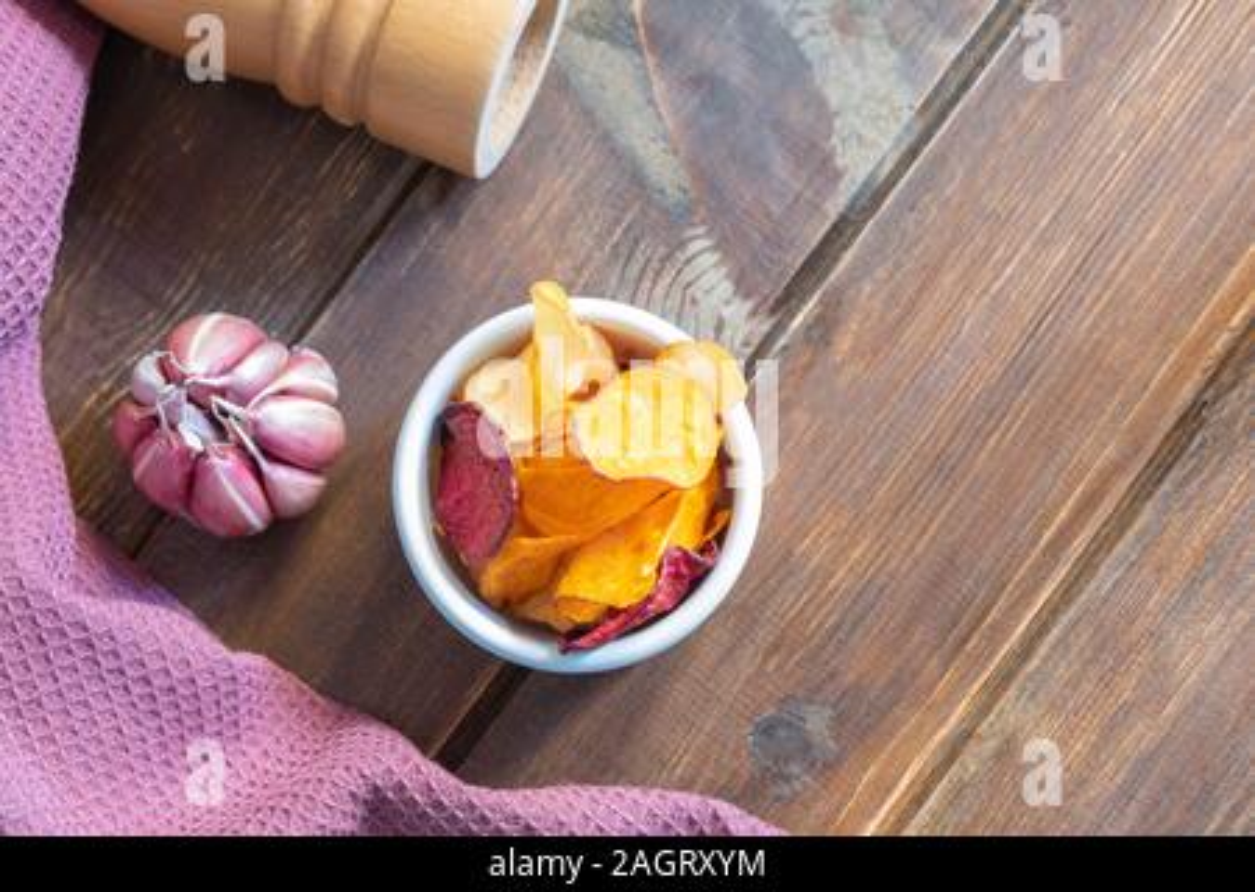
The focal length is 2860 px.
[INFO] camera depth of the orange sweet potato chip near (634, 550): 27.9 inches
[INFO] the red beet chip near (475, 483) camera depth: 27.9 inches
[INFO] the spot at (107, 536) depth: 30.2 inches
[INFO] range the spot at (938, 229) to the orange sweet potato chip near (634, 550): 5.1 inches
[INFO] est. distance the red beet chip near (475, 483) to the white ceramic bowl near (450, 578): 1.1 inches
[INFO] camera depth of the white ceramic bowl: 28.5 inches
